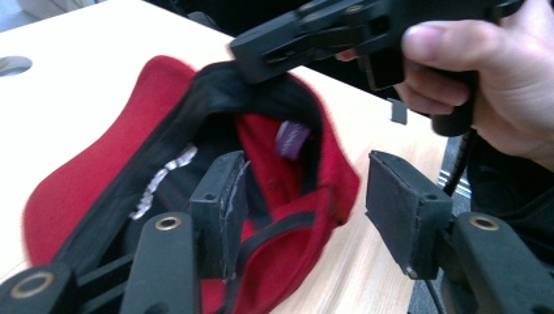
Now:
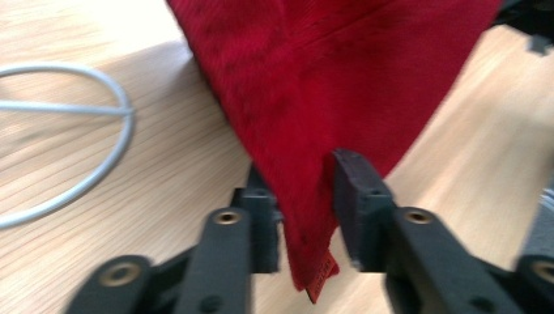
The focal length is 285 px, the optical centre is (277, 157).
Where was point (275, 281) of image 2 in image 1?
out of view
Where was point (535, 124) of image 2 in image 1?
hidden
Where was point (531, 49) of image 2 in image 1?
[393, 119]
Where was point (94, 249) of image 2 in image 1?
out of view
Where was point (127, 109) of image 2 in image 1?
out of view
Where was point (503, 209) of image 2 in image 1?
out of view
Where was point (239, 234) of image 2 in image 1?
on the gripper
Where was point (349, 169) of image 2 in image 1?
on the gripper
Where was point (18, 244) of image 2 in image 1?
out of view
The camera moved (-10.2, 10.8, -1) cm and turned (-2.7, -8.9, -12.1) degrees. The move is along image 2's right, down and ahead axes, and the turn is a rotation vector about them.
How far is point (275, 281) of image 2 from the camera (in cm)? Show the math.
Same point in image 1: out of view, so can't triangulate
Depth by eye ≈ 15.0 cm
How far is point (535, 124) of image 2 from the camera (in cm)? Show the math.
Same point in image 1: hidden, so can't triangulate
Depth by eye ≈ 26.2 cm
